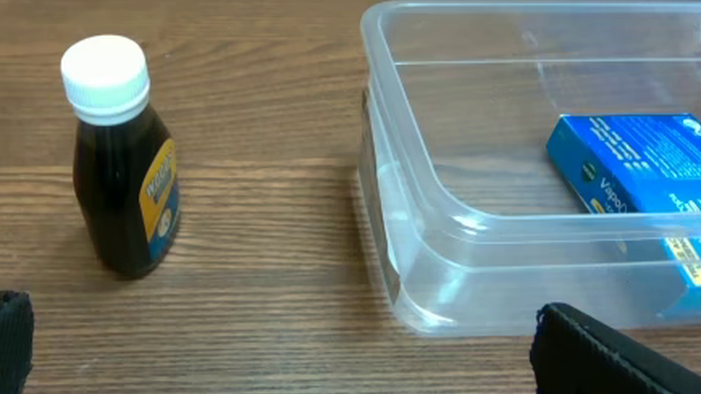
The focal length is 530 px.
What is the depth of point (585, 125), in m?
0.290
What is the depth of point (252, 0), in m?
0.433
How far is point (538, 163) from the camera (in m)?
0.312
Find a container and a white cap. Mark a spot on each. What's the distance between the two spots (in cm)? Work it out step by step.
Container: at (485, 238), depth ≈ 16.5 cm
White cap: at (102, 62), depth ≈ 18.5 cm
Difference across the image ≈ 14.0 cm
Depth difference = 18.5 − 16.5 = 2.0 cm
Distance = √(difference across the image² + depth difference²) = √(14.0² + 2.0²) = 14.1 cm
